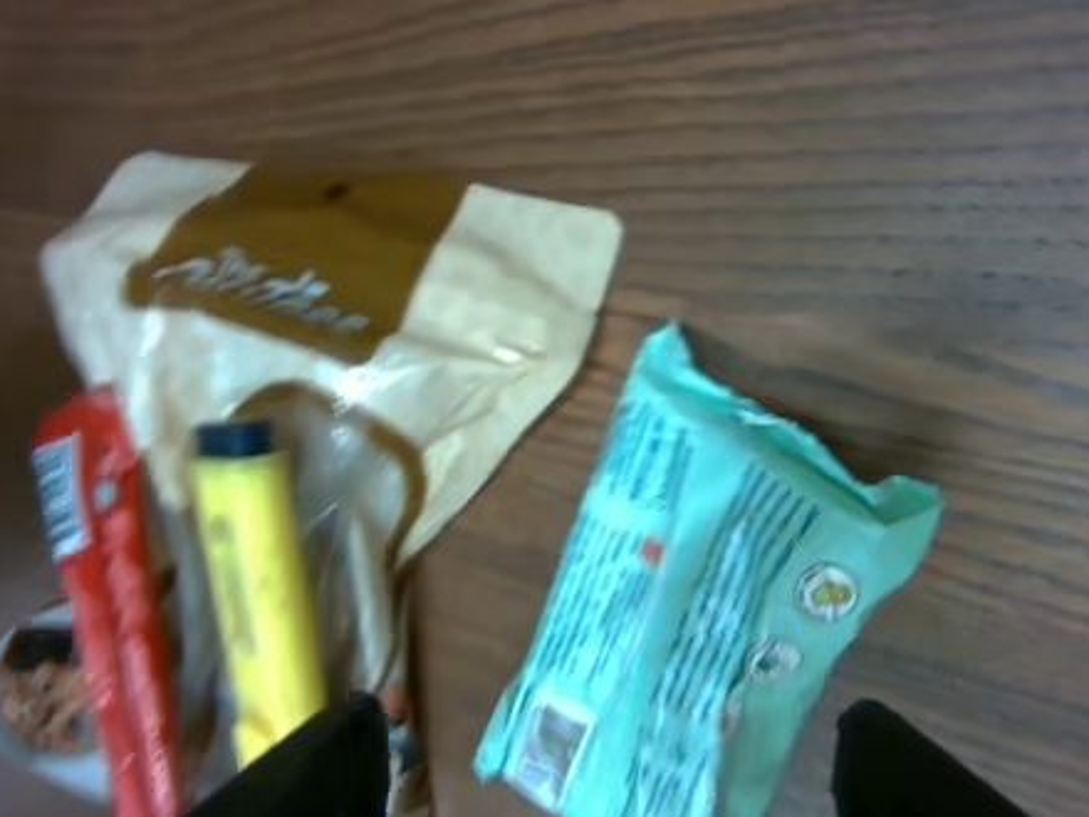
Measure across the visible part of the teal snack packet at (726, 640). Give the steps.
Physical size: about 6.5 cm
Opposite edges: (565, 546), (817, 694)
Apparent size = sqrt((817 - 565)^2 + (694 - 546)^2) = 292 px
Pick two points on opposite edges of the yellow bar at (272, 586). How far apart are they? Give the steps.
Physical size: about 2.4 cm
Opposite edges: (214, 596), (310, 581)
Apparent size = sqrt((310 - 214)^2 + (596 - 581)^2) = 97 px
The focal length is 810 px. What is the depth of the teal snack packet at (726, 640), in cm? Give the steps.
Distance from the camera = focal length * physical size / apparent size = 810 * 6.5 / 292 = 18.0 cm
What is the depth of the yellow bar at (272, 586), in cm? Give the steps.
Distance from the camera = focal length * physical size / apparent size = 810 * 2.4 / 97 = 20.0 cm
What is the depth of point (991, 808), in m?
0.065
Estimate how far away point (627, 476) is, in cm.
18.3
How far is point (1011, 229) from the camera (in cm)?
17.7
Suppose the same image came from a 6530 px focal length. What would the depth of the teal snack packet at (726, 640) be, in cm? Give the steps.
Distance from the camera = focal length * physical size / apparent size = 6530 * 6.5 / 292 = 145.4 cm
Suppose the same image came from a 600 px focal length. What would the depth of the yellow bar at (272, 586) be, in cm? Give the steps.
Distance from the camera = focal length * physical size / apparent size = 600 * 2.4 / 97 = 14.8 cm
